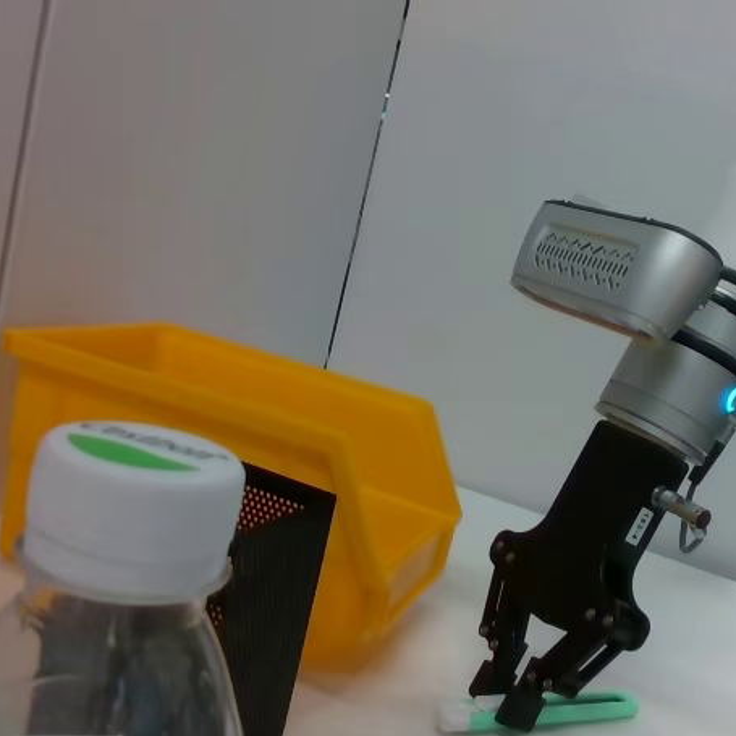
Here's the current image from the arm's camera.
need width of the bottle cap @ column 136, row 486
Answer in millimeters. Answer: roughly 30 mm
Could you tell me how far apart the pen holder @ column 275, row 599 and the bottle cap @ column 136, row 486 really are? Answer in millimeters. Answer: roughly 228 mm
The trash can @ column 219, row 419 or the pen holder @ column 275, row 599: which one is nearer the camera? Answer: the pen holder
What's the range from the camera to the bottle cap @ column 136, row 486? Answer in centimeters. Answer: roughly 14.1 cm
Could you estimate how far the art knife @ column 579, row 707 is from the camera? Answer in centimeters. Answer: roughly 48.9 cm
